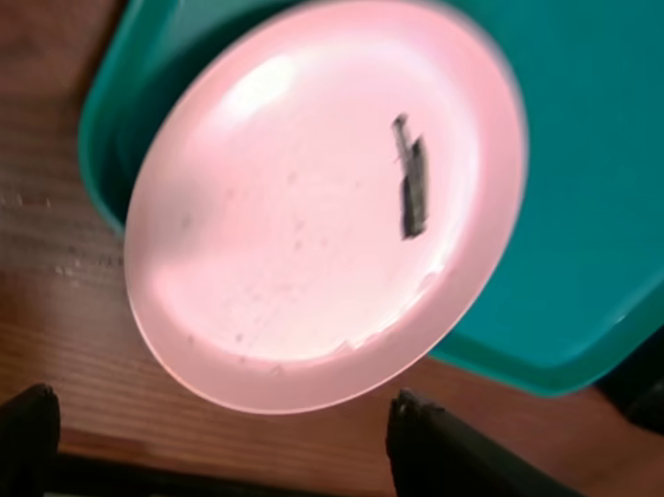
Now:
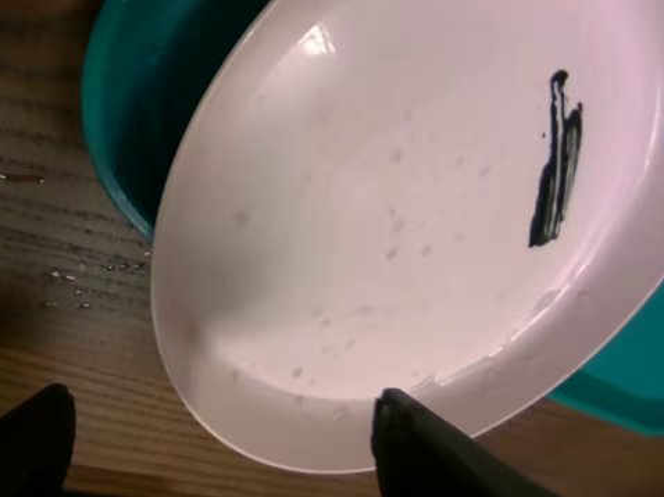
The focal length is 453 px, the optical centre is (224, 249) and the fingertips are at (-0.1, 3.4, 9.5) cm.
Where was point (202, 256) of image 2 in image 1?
[160, 248]
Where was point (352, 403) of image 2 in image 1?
[284, 363]
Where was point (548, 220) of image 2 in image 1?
[412, 220]
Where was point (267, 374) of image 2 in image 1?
[216, 339]
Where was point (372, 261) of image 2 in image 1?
[285, 251]
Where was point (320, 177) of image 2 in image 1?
[239, 192]
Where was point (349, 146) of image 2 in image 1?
[254, 171]
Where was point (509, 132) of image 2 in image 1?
[367, 157]
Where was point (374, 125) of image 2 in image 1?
[269, 157]
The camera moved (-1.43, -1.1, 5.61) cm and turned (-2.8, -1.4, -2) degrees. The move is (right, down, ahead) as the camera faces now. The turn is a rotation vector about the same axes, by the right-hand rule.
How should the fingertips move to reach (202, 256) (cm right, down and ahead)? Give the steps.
In image 1: (160, 248)
Lens distortion: small
Without the rotation = (160, 248) rotated by (2.8, 1.4, 2) degrees = (172, 224)
Shift in y = 224 - 256 = -32 px
Pixels from centre = 224 - 249 = -25 px
Depth = (focal length * move down - pixels from centre * move ahead) / shift = (453 * (-1.1) - (-25) * 5.61) / (-32) = (-498.3 - (-140.25)) / (-32) = -358.05 / (-32) = 11.2 cm
Right of the camera = (x - centre x) * depth / focal length = (202 - 224) * 11.2 / 453 = -0.5 cm
Down from the camera = (y - centre y) * depth / focal length = (256 - 249) * 11.2 / 453 = 0.2 cm
Offset = (right, down, depth) - fingertips = (-0.5, 0.2, 11.2) - (-0.1, 3.4, 9.5) = (-0.4, -3.2, 1.7) cm
Between the fingers? no
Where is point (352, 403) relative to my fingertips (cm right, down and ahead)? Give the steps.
In image 1: (284, 363)
Lens distortion: small
Without the rotation = (284, 363) rotated by (2.8, 1.4, 2) degrees = (291, 342)
Shift in x = 291 - 352 = -61 px
Pixels from centre = 291 - 224 = 67 px
Depth = (focal length * move right - pixels from centre * move ahead) / shift = (453 * (-1.43) - 67 * 5.61) / (-61) = (-647.79 - 375.87) / (-61) = -1023.66 / (-61) = 16.8 cm
Right of the camera = (x - centre x) * depth / focal length = (352 - 224) * 16.8 / 453 = 4.7 cm
Down from the camera = (y - centre y) * depth / focal length = (403 - 249) * 16.8 / 453 = 5.7 cm
Offset = (right, down, depth) - fingertips = (4.7, 5.7, 16.8) - (-0.1, 3.4, 9.5) = (4.8, 2.3, 7.3) cm
Between the fingers? no
